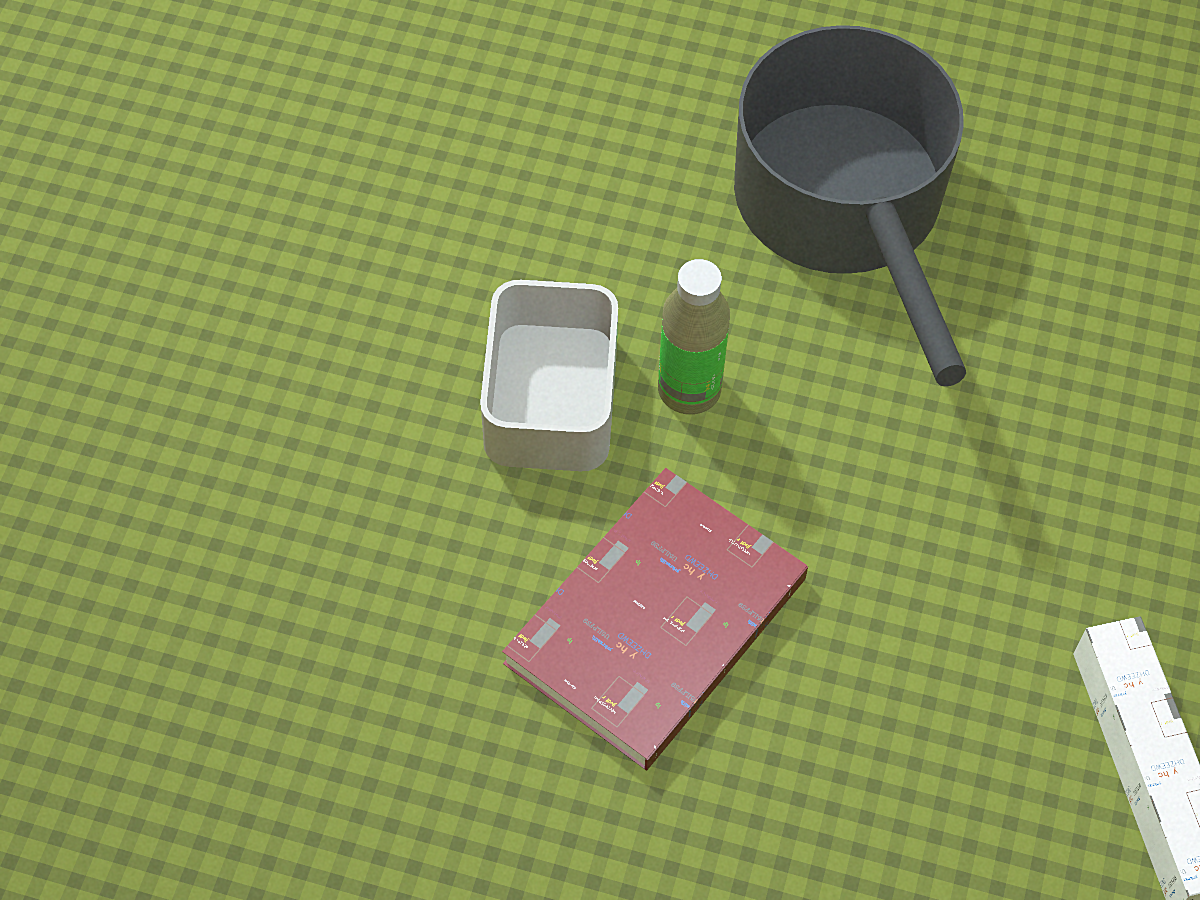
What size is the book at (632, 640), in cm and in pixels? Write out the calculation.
Real span ≈ 18.8 cm
Endpoints: (572, 714), (735, 516)
Span in the image = √((735 − 572)² + (714 − 516)²) = 256 px
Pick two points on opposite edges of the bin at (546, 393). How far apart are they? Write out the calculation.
Real span ≈ 14.0 cm
Endpoints: (541, 468), (555, 282)
Span in the image = √((555 − 541)² + (468 − 282)²) = 187 px
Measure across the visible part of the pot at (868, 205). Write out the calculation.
Real span ≈ 15.6 cm
Endpoints: (738, 207), (940, 205)
Span in the image = √((940 − 738)² + (207 − 205)²) = 202 px
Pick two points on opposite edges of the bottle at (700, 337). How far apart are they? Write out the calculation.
Real span ≈ 4.6 cm
Endpoints: (661, 333), (726, 340)
Span in the image = √((726 − 661)² + (340 − 333)²) = 65 px
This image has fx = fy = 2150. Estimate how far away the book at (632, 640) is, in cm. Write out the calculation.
Distance = focal length × real span / span in the image = 2150 × 18.8 / 256 = 157.9 cm
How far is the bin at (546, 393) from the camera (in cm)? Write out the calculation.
Distance = focal length × real span / span in the image = 2150 × 14.0 / 187 = 161.0 cm
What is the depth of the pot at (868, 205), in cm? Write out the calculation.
Distance = focal length × real span / span in the image = 2150 × 15.6 / 202 = 166.0 cm
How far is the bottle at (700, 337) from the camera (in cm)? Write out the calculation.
Distance = focal length × real span / span in the image = 2150 × 4.6 / 65 = 152.2 cm
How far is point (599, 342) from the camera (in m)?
1.63
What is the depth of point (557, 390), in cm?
161.1
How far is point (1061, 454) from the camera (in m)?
1.59
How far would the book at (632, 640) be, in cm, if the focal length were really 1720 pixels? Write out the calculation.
Distance = focal length × real span / span in the image = 1720 × 18.8 / 256 = 126.3 cm
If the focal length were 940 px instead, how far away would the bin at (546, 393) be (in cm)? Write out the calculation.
Distance = focal length × real span / span in the image = 940 × 14.0 / 187 = 70.4 cm
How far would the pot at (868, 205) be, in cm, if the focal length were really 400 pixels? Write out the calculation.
Distance = focal length × real span / span in the image = 400 × 15.6 / 202 = 30.9 cm
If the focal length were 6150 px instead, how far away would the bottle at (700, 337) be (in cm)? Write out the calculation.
Distance = focal length × real span / span in the image = 6150 × 4.6 / 65 = 435.2 cm
